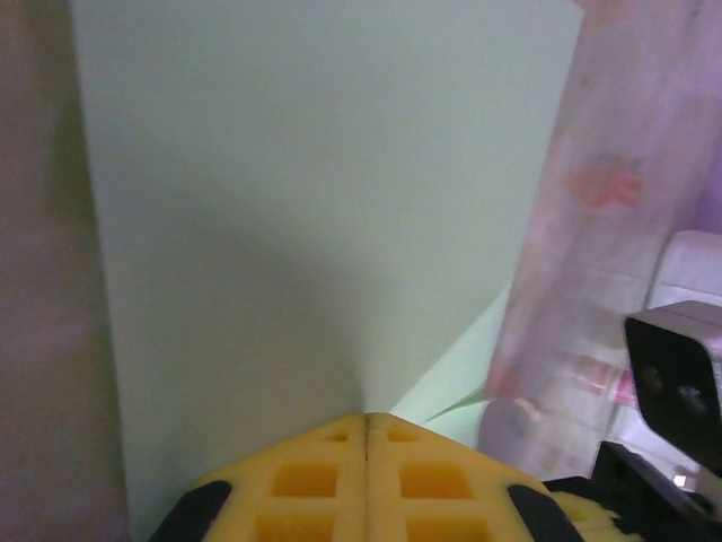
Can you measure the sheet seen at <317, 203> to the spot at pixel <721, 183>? 69.5 centimeters
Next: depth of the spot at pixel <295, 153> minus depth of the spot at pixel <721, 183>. -50.4 centimeters
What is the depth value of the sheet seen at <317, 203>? 6.9 centimeters
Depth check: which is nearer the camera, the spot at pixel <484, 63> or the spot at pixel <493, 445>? the spot at pixel <484, 63>
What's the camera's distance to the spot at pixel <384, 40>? 7.1 centimeters
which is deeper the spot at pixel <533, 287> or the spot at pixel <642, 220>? the spot at pixel <642, 220>
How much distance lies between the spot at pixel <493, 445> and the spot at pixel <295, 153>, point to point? 14.6 centimeters
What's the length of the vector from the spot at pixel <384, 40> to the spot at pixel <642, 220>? 28.5 centimeters
